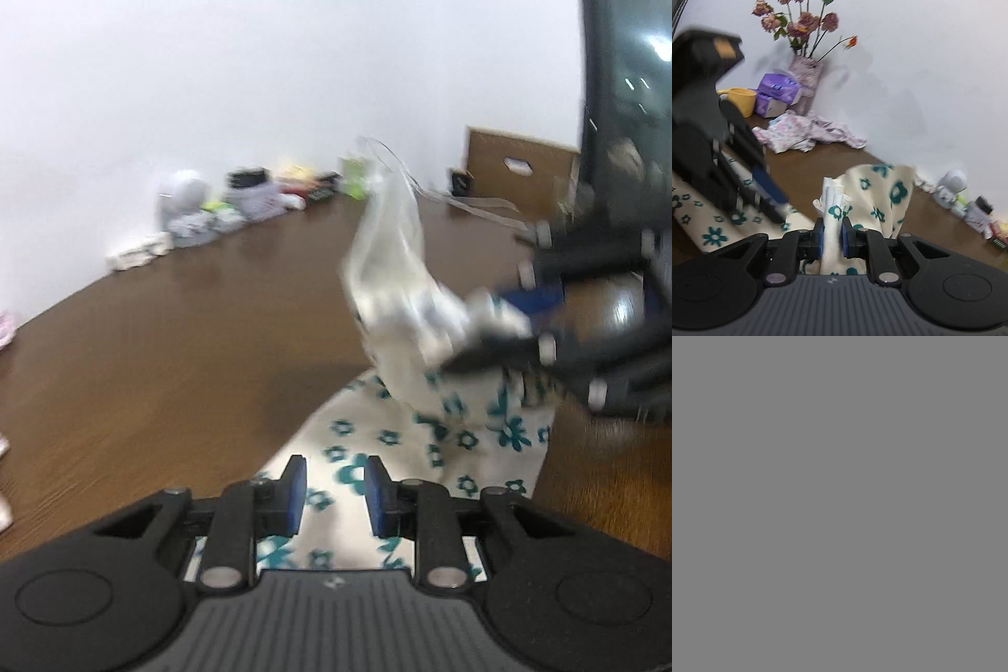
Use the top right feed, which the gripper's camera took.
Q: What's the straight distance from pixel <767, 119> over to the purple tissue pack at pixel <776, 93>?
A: Straight line: 9.3 cm.
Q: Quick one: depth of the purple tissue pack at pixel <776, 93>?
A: About 55.8 cm from the camera.
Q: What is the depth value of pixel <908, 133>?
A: Estimated at 64.2 cm.
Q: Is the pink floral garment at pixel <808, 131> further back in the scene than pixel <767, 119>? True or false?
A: false
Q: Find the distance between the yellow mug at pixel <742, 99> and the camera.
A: It's about 48.9 cm away.
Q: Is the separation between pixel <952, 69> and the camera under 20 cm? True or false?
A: false
